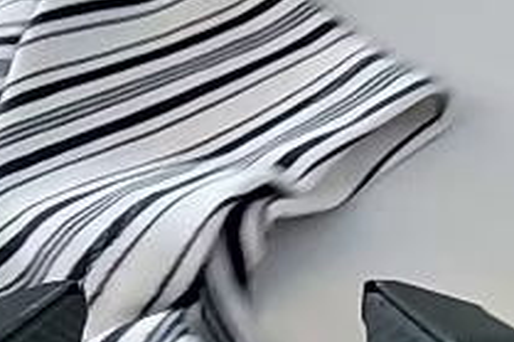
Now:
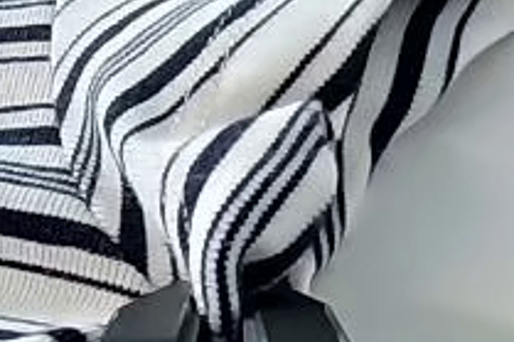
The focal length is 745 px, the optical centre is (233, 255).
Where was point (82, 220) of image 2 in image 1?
out of view
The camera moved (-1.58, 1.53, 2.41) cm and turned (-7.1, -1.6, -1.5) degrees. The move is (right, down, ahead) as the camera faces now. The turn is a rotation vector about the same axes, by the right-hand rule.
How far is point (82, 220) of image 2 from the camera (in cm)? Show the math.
In image 1: out of view, so can't triangulate
Estimated depth ≈ 11.1 cm
